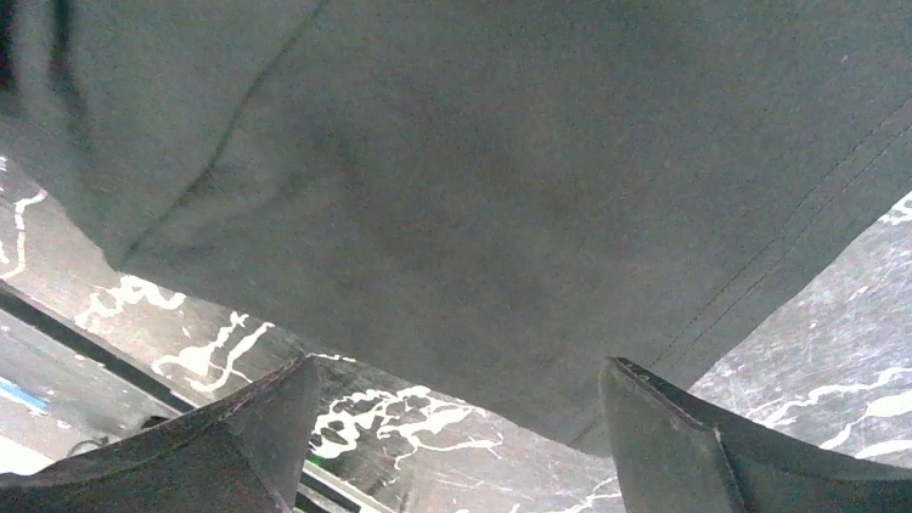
In the pointing direction, the distance still to close between the jaws and the garment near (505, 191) is 5 centimeters.
